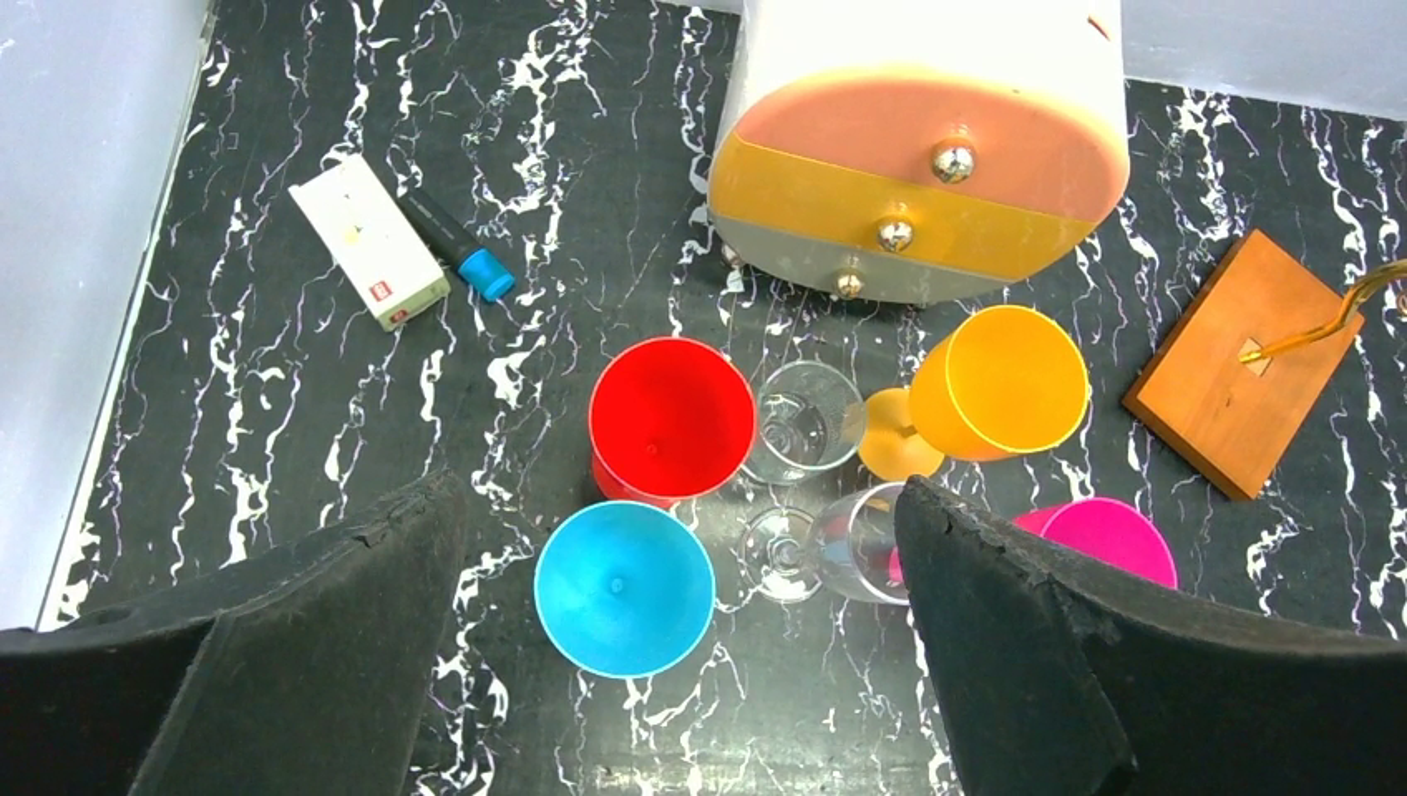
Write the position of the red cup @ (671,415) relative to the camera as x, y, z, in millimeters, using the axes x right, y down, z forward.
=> -12, 6, 433
